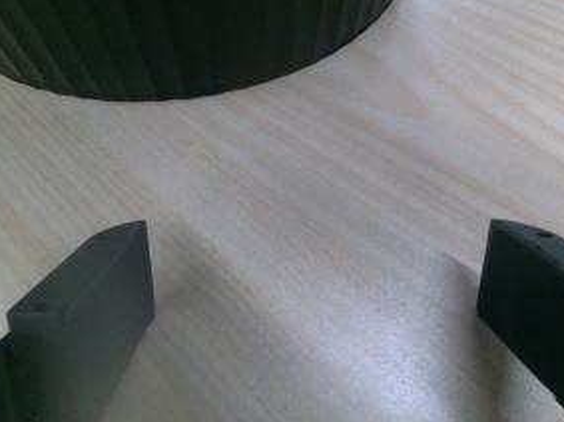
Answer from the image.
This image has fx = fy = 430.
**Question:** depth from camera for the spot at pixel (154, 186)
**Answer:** It's 12.7 centimetres away.

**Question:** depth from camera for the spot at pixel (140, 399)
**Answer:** It's 9.9 centimetres away.

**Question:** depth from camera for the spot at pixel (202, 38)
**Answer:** It's 12.7 centimetres away.

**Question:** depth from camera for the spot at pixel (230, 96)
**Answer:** It's 14.5 centimetres away.

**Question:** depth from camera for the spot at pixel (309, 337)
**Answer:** It's 10.7 centimetres away.

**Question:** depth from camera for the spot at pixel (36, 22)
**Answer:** It's 11.9 centimetres away.

